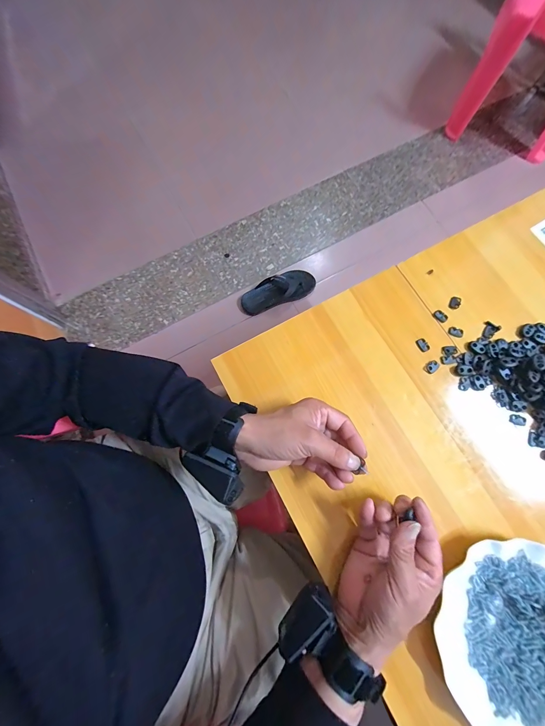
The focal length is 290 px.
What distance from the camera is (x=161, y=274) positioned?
3.196ft

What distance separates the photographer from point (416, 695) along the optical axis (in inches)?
11.99

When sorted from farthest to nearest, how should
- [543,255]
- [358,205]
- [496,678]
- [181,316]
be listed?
1. [358,205]
2. [181,316]
3. [543,255]
4. [496,678]

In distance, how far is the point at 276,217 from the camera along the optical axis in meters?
1.03

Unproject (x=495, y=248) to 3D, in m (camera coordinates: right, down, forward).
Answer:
(0.330, -0.170, 0.433)

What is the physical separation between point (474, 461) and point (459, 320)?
0.606 feet

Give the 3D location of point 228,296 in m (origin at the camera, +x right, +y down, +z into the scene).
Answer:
(-0.143, -0.217, 0.958)

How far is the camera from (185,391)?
0.34 m

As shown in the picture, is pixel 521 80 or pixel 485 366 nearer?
pixel 485 366

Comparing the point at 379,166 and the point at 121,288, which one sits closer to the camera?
the point at 121,288

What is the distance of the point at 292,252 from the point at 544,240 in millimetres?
687

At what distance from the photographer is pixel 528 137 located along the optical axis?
1.12 meters

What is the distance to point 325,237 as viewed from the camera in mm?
1017

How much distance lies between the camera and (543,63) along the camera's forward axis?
43.29 inches

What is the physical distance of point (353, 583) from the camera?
0.30m

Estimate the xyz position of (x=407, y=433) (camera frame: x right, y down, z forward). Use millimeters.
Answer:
(172, 90, 372)

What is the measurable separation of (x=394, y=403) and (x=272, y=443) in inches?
7.30

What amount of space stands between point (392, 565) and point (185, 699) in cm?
30.2

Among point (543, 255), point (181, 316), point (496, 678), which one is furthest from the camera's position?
point (181, 316)

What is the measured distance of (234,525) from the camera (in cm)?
44.7

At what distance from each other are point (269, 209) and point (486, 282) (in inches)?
31.83

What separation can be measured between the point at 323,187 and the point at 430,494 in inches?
42.38

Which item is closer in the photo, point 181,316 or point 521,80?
point 181,316
